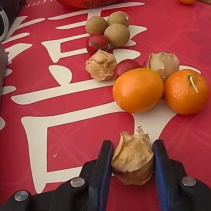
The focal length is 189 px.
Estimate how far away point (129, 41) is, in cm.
20.4
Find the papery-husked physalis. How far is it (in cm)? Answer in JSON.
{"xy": [133, 159], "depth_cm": 10.1}
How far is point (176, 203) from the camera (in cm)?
6.8
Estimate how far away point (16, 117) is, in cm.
14.6
